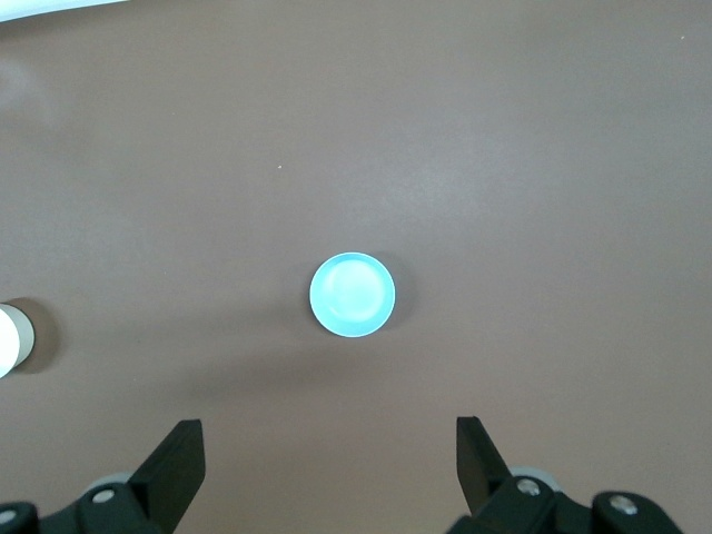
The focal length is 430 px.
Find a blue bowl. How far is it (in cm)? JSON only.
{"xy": [350, 293], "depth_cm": 64.4}
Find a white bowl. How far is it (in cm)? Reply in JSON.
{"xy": [10, 339], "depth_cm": 61.4}
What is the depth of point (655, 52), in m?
0.61
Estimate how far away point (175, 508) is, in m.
0.12
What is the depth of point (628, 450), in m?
0.66
